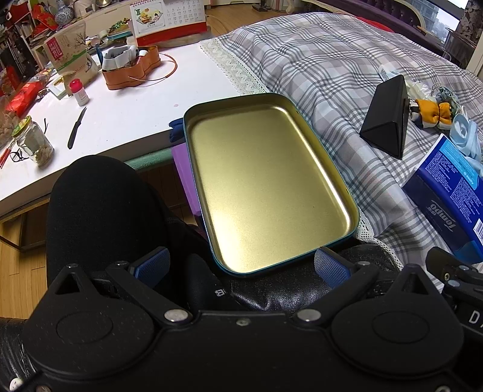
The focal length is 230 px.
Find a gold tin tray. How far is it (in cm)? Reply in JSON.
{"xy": [274, 196], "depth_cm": 31.7}
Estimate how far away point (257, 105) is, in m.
0.405
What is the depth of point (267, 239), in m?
0.287
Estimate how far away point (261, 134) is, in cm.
37.5
